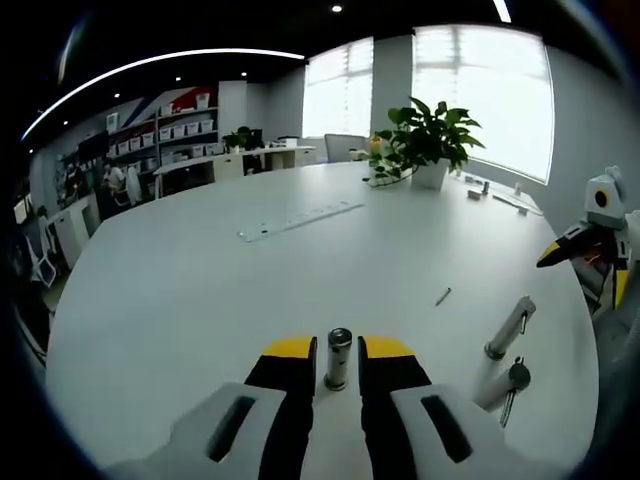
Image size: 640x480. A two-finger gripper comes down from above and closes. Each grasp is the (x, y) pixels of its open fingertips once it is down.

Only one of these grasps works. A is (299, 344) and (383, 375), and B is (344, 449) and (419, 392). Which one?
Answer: A

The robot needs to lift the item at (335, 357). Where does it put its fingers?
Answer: [[301, 345], [379, 378]]

